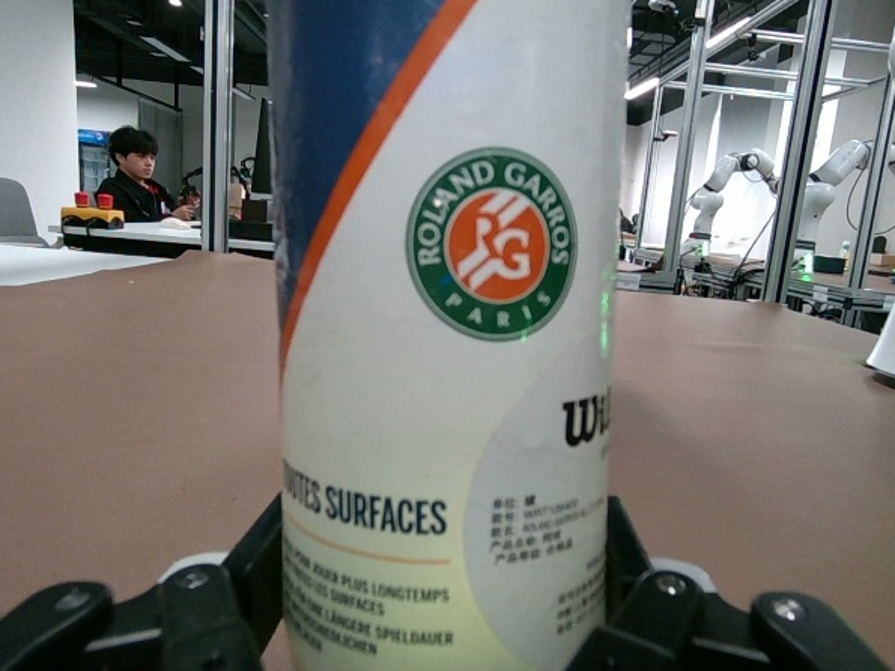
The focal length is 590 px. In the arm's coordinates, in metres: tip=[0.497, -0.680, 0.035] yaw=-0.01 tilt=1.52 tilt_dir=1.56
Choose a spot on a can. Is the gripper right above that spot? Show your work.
Can: at (452, 295)
Where the gripper would land: (440, 661)
Gap right in the picture ≈ 0.000 m
Gap up in the picture ≈ -0.058 m (as if seen from straight overhead; perspective puts the point's pixel above the landing spot)
Picture right, in the arm's axes = (cos(yaw), sin(yaw)) = (cos(-0.01), sin(-0.01)) = (1.000, -0.010)
Picture up, in the arm's axes = (-sin(yaw), cos(yaw)) = (0.010, 1.000)
Move = gap right × picture right + gap up × picture up = 0.000 × (1.000, -0.010) + (-0.058) × (0.010, 1.000) = (-0.001, -0.058) m
Target = tip + move = (0.497, -0.680) + (-0.001, -0.058) = (0.496, -0.738) m
Distance to move = √((-0.001)² + (-0.058)²) = 0.058 m
Lined up (within 0.02 m)? 0.058 ≥ 0.02, so no
